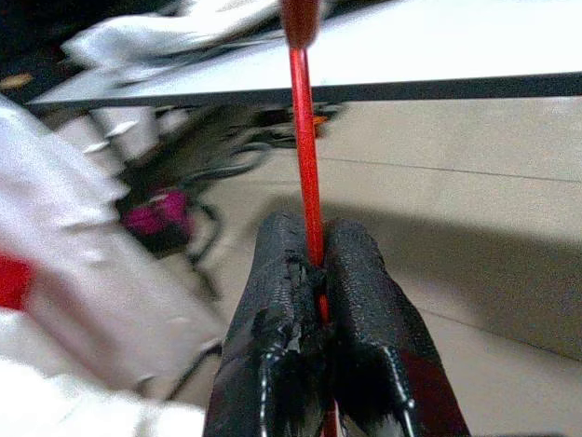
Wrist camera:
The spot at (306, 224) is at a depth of 3 inches.
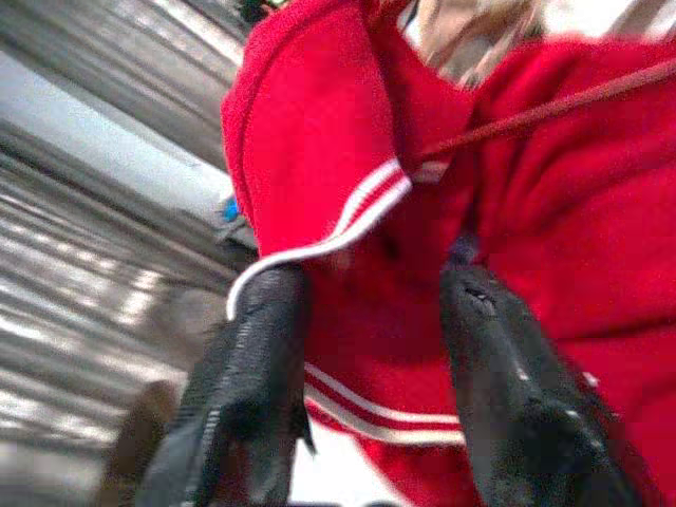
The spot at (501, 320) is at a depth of 3 inches.
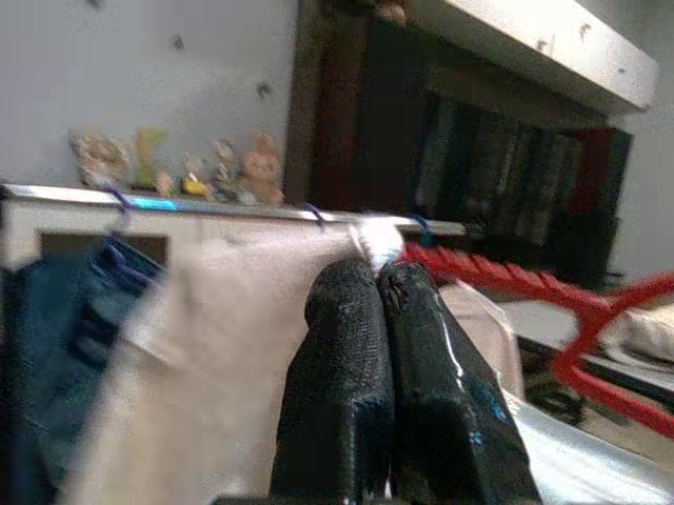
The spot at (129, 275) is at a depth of 20 inches.
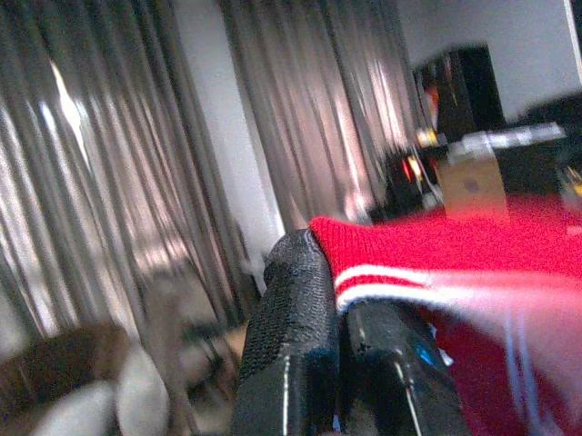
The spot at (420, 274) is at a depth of 3 inches.
